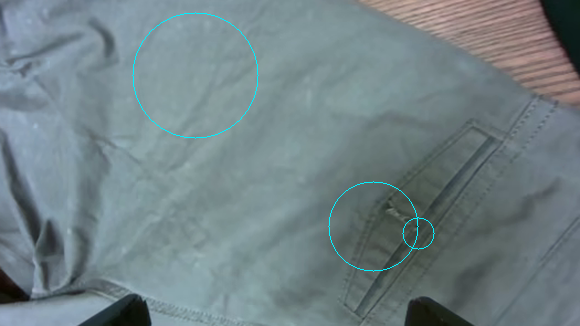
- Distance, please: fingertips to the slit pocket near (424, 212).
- 150 mm.
